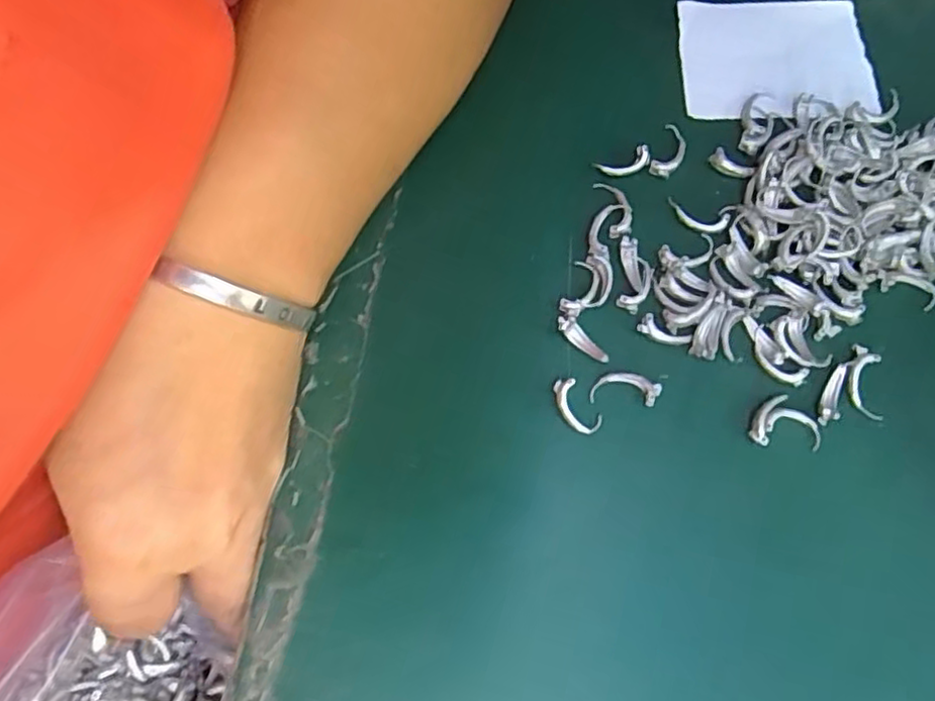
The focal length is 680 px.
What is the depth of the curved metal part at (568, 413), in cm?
23.0
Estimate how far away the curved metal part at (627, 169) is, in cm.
25.6
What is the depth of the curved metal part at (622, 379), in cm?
23.1
